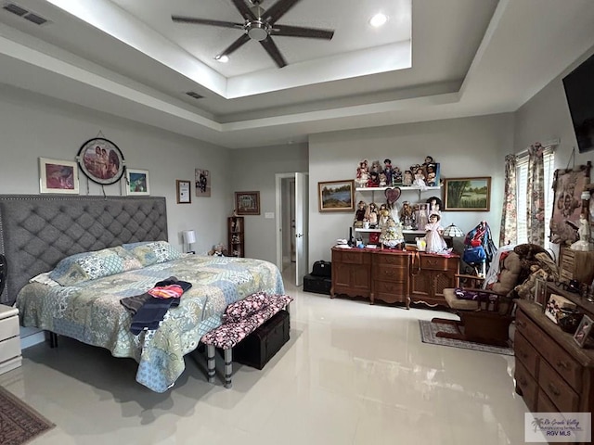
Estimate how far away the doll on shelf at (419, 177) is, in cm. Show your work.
Edge pixels: (421, 167), (421, 189)
Physical size ≈ 32.4 cm
Size in pixels = 189 - 167 = 22 px
Focal length ≈ 290 px
Depth = focal length · physical size / size in pixels = 290 · 32.4 / 22 = 427.1 cm
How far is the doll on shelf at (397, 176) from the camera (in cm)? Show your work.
Edge pixels: (397, 166), (397, 185)
Physical size ≈ 29.0 cm
Size in pixels = 185 - 166 = 19 px
Depth = focal length · physical size / size in pixels = 290 · 29.0 / 19 = 442.6 cm
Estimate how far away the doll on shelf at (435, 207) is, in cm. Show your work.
Edge pixels: (439, 198), (439, 218)
Physical size ≈ 29.9 cm
Size in pixels = 218 - 198 = 20 px
Depth = focal length · physical size / size in pixels = 290 · 29.9 / 20 = 433.6 cm
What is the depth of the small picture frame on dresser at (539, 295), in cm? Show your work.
Edge pixels: (541, 278), (538, 305)
Physical size ≈ 20.7 cm
Size in pixels = √((541 - 538)² + (305 - 278)²) = 27 px
Depth = focal length · physical size / size in pixels = 290 · 20.7 / 27 = 222.3 cm
